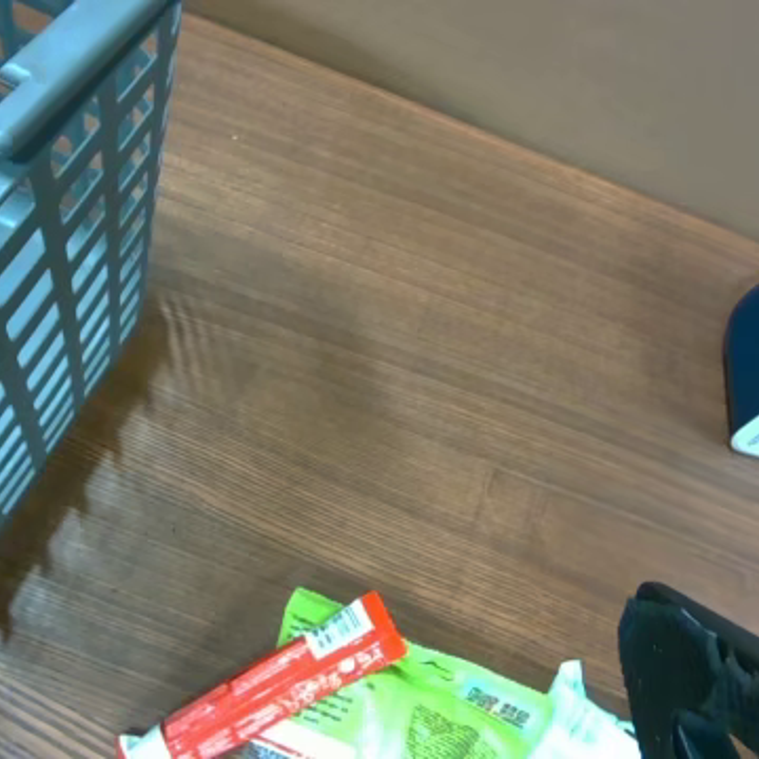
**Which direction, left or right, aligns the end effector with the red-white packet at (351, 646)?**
Should be right.

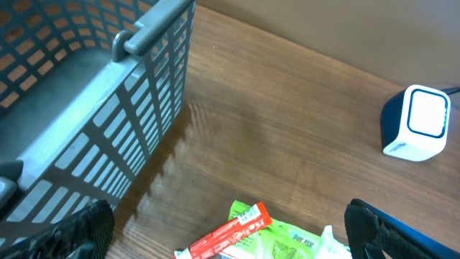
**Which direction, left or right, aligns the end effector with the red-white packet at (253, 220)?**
Should be right.

